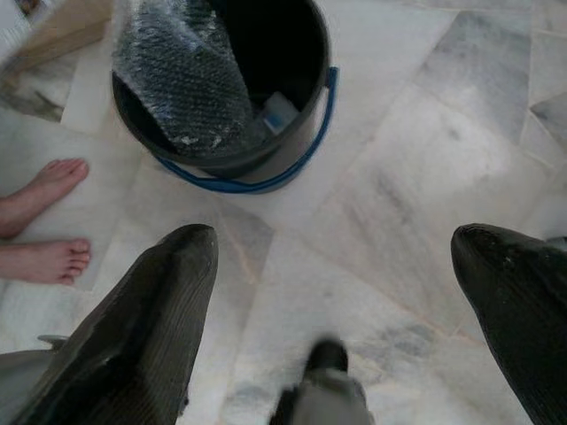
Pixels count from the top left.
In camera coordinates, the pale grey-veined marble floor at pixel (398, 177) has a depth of 66.6 cm.
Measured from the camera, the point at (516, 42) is 68.9 cm away.
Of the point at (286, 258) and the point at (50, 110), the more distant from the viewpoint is the point at (50, 110).
